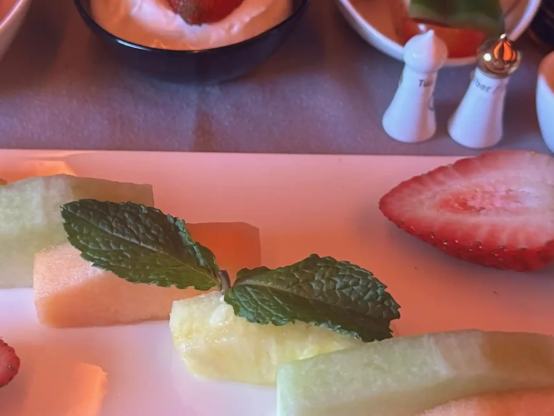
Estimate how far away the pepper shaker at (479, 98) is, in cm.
32.5
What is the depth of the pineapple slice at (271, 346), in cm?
26.8
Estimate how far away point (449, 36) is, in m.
0.347
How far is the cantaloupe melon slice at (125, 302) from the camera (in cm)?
28.0
